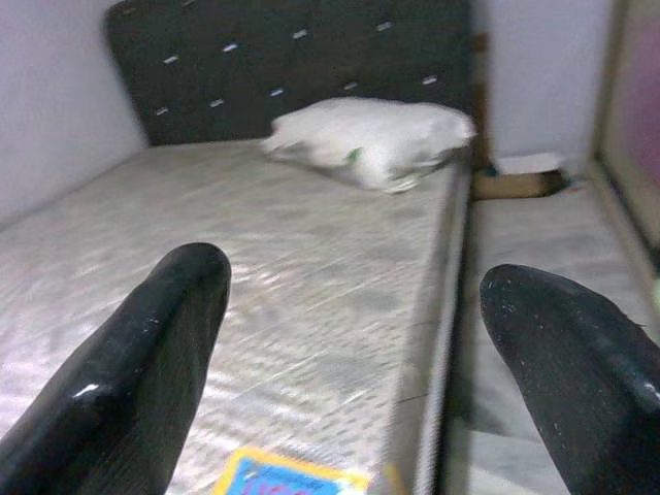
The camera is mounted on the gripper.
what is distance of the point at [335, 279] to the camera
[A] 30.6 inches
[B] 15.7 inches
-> A
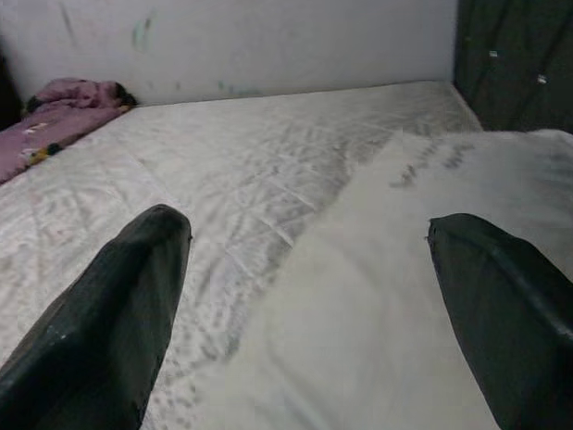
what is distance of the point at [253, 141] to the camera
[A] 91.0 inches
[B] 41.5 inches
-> B
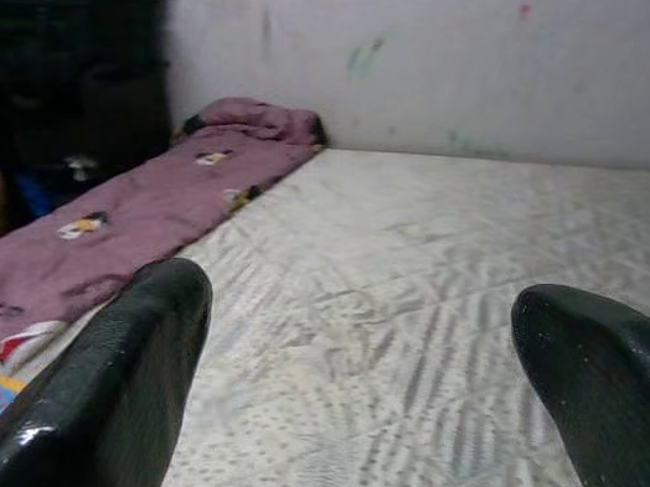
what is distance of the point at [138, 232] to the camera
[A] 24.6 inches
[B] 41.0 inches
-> B
